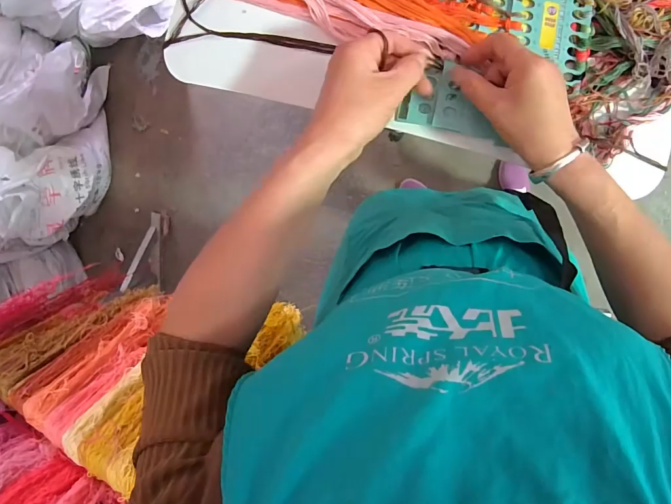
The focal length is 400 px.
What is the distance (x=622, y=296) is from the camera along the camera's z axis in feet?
0.903

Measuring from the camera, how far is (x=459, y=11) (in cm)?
30.8

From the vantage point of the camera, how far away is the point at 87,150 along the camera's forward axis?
1.436 m

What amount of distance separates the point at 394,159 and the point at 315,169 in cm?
101.5

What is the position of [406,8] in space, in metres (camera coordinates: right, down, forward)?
(0.058, -0.223, 0.318)

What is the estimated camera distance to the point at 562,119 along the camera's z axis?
0.881 feet

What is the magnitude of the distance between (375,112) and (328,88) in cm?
4.4

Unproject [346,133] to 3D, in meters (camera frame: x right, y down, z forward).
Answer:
(0.007, -0.087, 0.290)

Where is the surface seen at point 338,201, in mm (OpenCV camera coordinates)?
(9, -163, 1302)

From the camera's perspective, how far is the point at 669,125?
0.959 ft

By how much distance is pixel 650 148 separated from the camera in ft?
0.987

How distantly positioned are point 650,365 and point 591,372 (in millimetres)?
49

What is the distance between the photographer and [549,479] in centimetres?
13.3

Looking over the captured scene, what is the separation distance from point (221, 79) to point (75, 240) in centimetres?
178.0

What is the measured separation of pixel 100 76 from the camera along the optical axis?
1.433 metres

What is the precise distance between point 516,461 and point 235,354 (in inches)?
10.19

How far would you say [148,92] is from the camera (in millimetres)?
1505
